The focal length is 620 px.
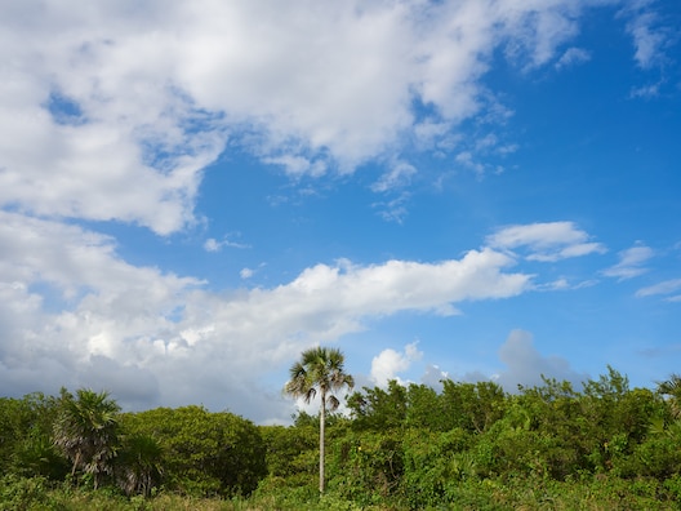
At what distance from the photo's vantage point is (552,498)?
82.4ft

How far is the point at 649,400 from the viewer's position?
33056mm

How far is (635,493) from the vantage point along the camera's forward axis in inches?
1064

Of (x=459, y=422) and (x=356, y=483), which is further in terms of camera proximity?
(x=459, y=422)

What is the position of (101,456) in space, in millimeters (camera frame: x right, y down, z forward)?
(-11275, 9463, 28811)

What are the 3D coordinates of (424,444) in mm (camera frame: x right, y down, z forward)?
(4732, 10627, 34912)

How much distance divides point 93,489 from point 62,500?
746cm

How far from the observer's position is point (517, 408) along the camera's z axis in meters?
36.7

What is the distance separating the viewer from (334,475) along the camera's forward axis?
3425 centimetres

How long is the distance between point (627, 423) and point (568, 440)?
3.12 m

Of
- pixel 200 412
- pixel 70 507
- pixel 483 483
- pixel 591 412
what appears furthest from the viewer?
pixel 200 412

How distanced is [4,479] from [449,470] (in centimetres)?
2077

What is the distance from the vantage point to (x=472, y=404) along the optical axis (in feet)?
147

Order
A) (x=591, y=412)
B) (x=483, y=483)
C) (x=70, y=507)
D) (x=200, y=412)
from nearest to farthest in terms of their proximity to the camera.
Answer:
(x=70, y=507) < (x=483, y=483) < (x=591, y=412) < (x=200, y=412)

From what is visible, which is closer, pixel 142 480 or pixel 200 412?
pixel 142 480

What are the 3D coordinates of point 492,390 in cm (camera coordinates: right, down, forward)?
(1112, 992, 4584)

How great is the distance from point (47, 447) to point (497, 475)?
73.1ft

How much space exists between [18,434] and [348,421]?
24213 mm

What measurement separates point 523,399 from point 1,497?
3014 cm

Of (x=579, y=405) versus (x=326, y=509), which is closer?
(x=326, y=509)

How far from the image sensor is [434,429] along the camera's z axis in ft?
149

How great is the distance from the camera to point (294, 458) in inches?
1745

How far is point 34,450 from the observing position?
27.7 meters
